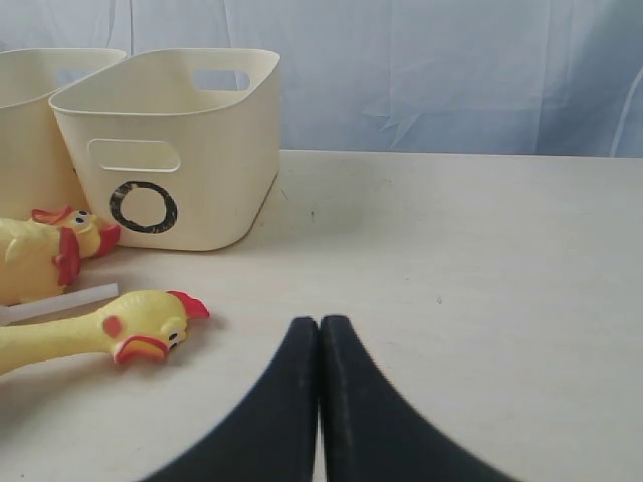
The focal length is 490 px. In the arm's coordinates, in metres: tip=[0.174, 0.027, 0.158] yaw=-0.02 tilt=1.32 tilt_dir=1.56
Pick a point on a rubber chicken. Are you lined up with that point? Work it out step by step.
Rubber chicken: pixel (43, 248)
Going straight down, the gripper lands: below the picture
Offset right in the picture ≈ -0.227 m
Offset up in the picture ≈ 0.248 m
Picture right, in the arm's axes = (cos(yaw), sin(yaw)) = (cos(-0.02), sin(-0.02)) = (1.000, -0.020)
Picture up, in the arm's axes = (-sin(yaw), cos(yaw)) = (0.020, 1.000)
Move = offset right × picture right + offset up × picture up = -0.227 × (1.000, -0.020) + 0.248 × (0.020, 1.000) = (-0.222, 0.253) m
Target = tip + move = (0.174, 0.027) + (-0.222, 0.253) = (-0.048, 0.280) m
Distance to move = √((-0.222)² + 0.253²) = 0.337 m
Lined up (within 0.02 m)? 0.337 ≥ 0.02, so no
